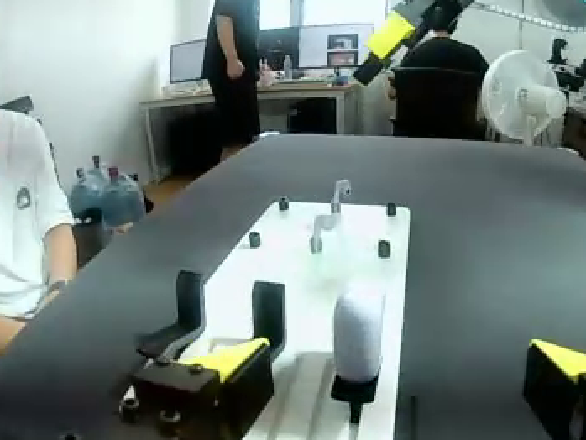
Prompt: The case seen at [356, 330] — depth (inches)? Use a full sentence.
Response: From the viewpoint of this photo, the case seen at [356, 330] is 5.9in away.

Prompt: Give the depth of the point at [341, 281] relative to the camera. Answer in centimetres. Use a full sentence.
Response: The distance from the camera to the point at [341, 281] is 26.7cm.

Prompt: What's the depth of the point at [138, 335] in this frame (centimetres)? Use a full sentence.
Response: From the lens, the point at [138, 335] is about 24.5cm away.

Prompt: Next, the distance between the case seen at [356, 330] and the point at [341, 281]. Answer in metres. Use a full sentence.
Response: From the case seen at [356, 330] to the point at [341, 281] it is 0.119m.

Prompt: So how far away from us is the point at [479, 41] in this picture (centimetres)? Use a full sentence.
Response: The camera is separated from the point at [479, 41] by 224.5cm.

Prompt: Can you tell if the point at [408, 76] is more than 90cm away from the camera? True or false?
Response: True

